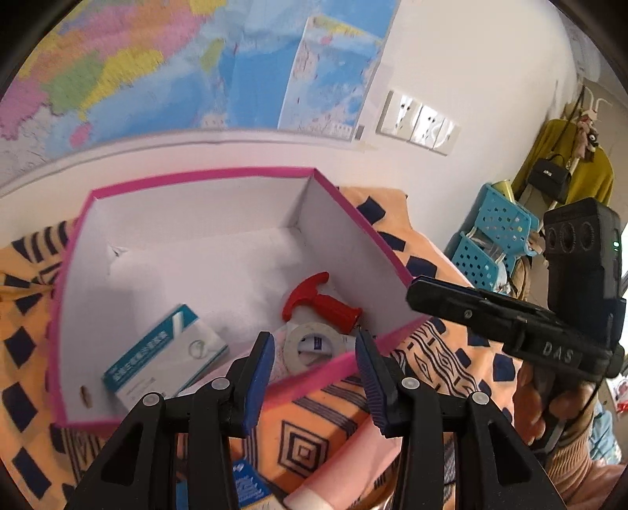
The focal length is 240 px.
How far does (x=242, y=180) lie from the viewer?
0.275m

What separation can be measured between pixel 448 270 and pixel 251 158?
1.312ft

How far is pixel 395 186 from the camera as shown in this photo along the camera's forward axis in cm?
49.1

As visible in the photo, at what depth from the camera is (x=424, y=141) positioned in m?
0.416

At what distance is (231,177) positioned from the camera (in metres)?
0.265

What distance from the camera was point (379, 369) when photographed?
75 millimetres

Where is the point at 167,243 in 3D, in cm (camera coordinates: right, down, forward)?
(-20.1, -4.3, 28.3)

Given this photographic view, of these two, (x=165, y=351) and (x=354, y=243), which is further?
(x=354, y=243)

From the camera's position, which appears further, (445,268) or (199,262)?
(445,268)

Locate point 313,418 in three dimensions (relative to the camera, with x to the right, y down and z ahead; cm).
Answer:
(-0.1, 13.5, 19.8)

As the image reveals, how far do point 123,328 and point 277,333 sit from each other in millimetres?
173

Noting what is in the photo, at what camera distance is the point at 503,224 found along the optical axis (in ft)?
2.097

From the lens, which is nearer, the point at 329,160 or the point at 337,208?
the point at 337,208

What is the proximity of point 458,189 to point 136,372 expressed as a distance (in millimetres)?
824

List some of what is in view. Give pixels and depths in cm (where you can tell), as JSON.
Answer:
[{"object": "pink tube", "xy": [342, 471], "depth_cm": 14.4}, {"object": "red T-shaped handle", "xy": [320, 304], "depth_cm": 27.0}, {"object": "small blue-printed pack", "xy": [247, 487]}, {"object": "teal-and-white carton", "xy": [165, 353], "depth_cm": 18.1}, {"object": "pink-rimmed white box", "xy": [196, 259], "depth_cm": 28.5}, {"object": "orange patterned cloth", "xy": [314, 432], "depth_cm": 18.8}]

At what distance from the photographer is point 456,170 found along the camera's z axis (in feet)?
1.762

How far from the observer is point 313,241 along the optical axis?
34.2 centimetres

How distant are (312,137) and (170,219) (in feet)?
0.783
